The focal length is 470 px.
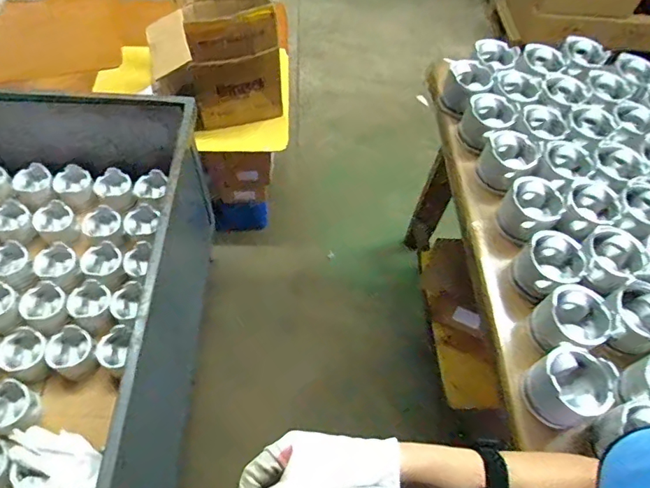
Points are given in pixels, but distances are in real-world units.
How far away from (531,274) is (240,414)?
1.318m

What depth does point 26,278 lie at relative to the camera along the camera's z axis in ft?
3.569

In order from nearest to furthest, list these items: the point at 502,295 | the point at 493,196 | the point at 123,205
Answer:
the point at 502,295 → the point at 493,196 → the point at 123,205

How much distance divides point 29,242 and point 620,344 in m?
1.246

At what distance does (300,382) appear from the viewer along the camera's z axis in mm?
1808

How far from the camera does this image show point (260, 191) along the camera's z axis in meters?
1.623

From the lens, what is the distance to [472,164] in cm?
91.7

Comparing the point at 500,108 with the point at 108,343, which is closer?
the point at 500,108

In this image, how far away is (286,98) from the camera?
154.0 cm

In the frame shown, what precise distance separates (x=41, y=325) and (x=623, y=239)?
114.0cm

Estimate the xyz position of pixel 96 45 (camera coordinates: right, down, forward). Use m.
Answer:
(-0.917, -0.794, 1.894)

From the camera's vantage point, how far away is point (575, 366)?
654 millimetres

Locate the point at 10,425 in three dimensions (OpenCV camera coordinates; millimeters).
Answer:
(-601, 347, 905)

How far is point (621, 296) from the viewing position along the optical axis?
29.16 inches

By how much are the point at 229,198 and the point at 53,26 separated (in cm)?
103.1

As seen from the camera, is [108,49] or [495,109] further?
[108,49]

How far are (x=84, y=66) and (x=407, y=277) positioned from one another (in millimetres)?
1543

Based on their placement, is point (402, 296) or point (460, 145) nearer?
point (460, 145)

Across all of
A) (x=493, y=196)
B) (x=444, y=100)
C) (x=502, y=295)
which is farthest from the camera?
(x=444, y=100)

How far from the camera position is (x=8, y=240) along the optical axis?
1.138 metres

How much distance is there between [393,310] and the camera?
5.587 ft

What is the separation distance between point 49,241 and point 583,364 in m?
1.159

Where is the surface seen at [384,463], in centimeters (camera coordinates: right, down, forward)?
(5.1, 18.7, 40.4)
